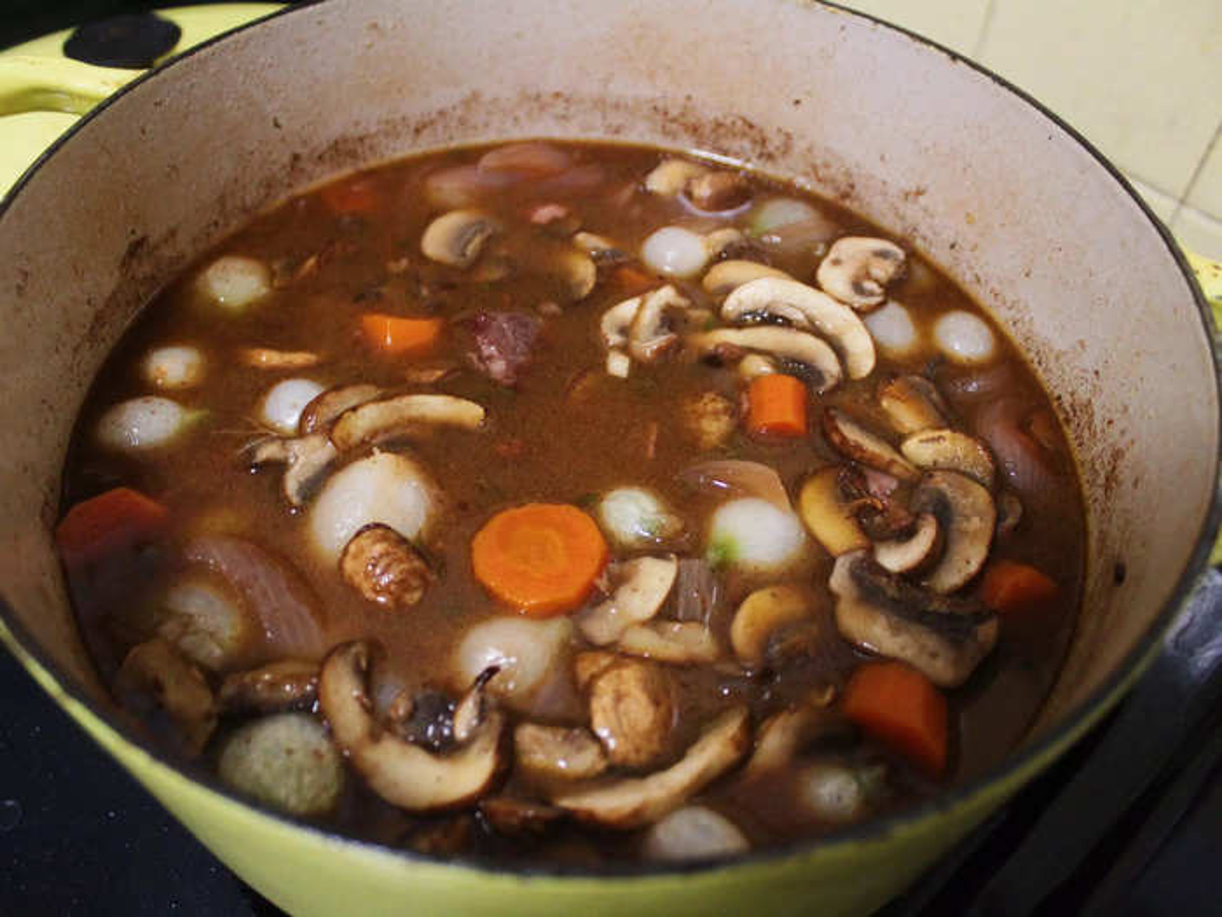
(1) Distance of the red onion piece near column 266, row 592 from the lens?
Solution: approximately 39.9 centimetres
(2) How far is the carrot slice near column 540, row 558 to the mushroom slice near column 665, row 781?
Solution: approximately 6.8 centimetres
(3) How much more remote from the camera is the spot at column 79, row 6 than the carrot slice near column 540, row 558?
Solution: approximately 20.1 centimetres
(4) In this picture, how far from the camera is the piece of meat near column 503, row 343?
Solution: approximately 45.8 centimetres
